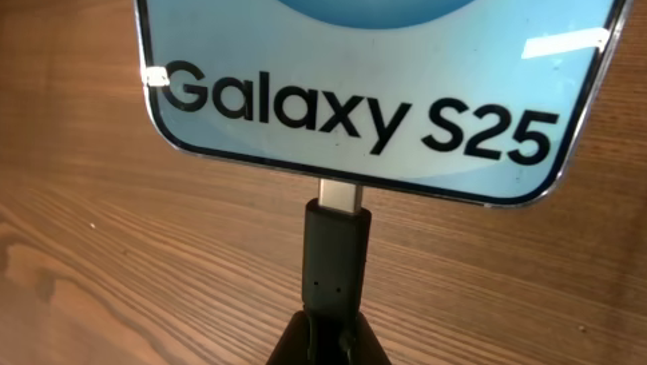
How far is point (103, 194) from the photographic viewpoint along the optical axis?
500 millimetres

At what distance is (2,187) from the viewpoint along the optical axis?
0.63 meters

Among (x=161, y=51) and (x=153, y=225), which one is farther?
(x=153, y=225)

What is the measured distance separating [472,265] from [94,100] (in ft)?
1.51

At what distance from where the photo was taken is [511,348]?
0.28 meters

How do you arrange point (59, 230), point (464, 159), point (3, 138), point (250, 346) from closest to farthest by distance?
1. point (464, 159)
2. point (250, 346)
3. point (59, 230)
4. point (3, 138)

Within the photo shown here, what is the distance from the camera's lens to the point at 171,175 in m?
0.44

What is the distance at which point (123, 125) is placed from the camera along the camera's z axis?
0.48m

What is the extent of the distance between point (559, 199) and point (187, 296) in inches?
13.21

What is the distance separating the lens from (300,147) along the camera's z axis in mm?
72

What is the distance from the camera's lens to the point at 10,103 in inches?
24.62

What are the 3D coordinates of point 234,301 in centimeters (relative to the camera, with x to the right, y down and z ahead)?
(-8.0, 10.7, 39.4)

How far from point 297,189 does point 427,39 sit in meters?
0.30

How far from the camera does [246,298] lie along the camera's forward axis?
0.39m

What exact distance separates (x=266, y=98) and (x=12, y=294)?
2.301 ft

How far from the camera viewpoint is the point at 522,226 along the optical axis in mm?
272

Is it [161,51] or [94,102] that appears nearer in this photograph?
[161,51]

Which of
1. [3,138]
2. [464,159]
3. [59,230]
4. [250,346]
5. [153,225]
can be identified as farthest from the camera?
[3,138]

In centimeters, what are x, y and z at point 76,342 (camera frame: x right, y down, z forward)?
(-29.3, 19.1, 52.1)

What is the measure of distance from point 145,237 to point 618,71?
1.432ft

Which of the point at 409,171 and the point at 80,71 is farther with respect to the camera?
the point at 80,71

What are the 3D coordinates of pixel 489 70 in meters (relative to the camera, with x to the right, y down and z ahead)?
(0.023, -0.016, 0.060)

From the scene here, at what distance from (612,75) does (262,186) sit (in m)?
0.27
